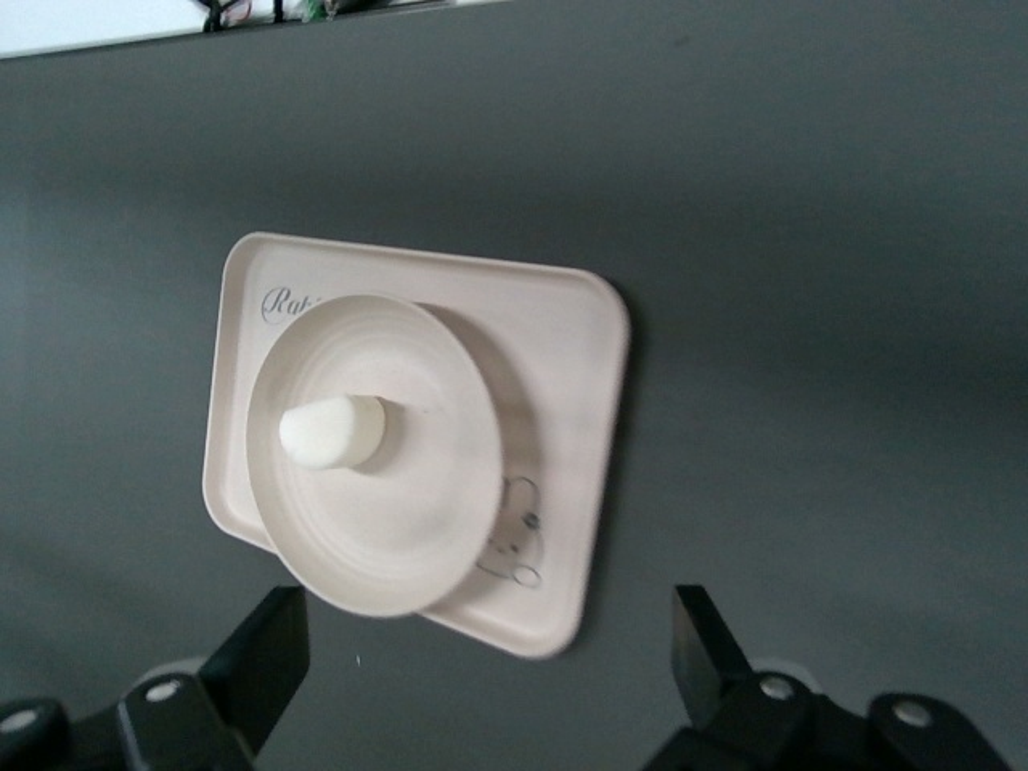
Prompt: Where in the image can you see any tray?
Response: <571, 362>

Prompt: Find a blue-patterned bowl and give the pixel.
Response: I can't see the blue-patterned bowl here.

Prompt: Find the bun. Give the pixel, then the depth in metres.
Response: <333, 436>, 0.368 metres

